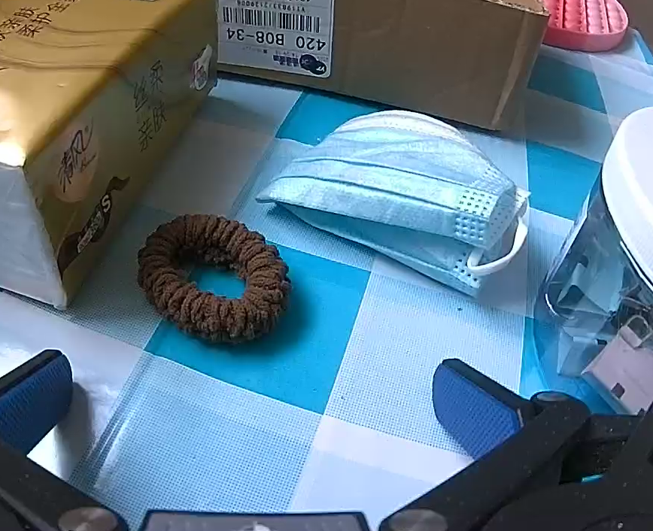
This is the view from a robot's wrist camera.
How far away from the viewer does pixel 511,423 sit? No need to be exact.
around 102 mm
I want to know how far pixel 469,98 is from pixel 328,201. No need to be exact.
around 105 mm
What's the length of the vector from pixel 511,423 to pixel 579,244? No need to be exact.
around 81 mm
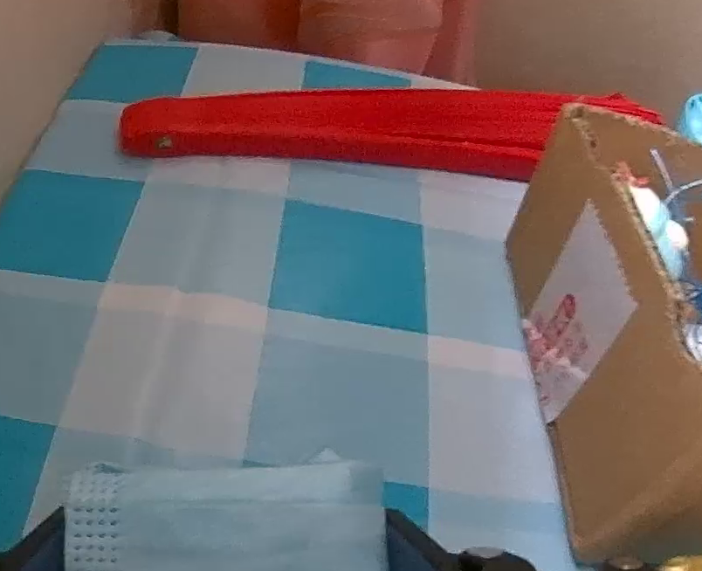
How far away from the viewer does pixel 56,205 sit? No need to be exact.
around 233 mm
I want to know how far pixel 369,248 is from pixel 667,409. No need to be exact.
around 132 mm
What's the length of the vector from pixel 357,316 to pixel 636,61? No need to be exact.
around 1036 mm
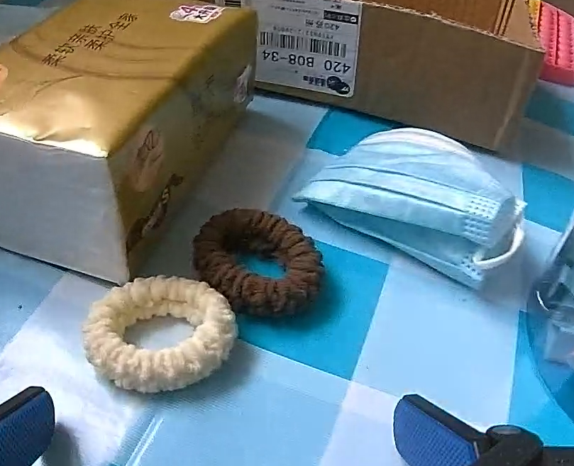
How far away from the viewer does pixel 394,301 sit? No need to be exact.
around 194 mm
I want to know how far pixel 347,124 is from pixel 466,277. No need to be exact.
around 116 mm
What's the length of the vector from pixel 394,301 to pixel 455,394? No need to be exact.
around 43 mm
